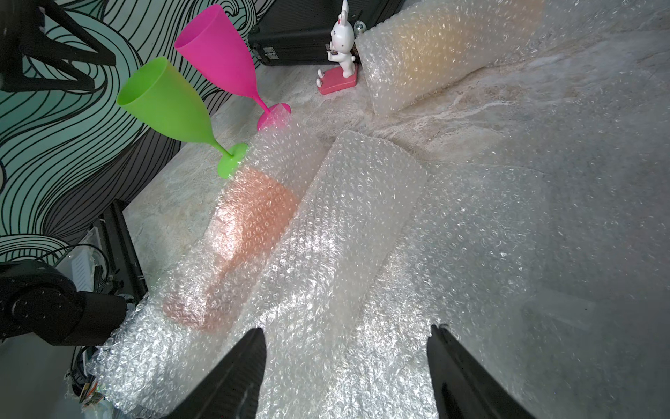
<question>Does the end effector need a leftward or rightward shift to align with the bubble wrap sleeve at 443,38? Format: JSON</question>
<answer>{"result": "right"}</answer>
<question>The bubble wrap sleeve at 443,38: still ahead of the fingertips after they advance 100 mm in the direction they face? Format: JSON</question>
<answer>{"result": true}</answer>
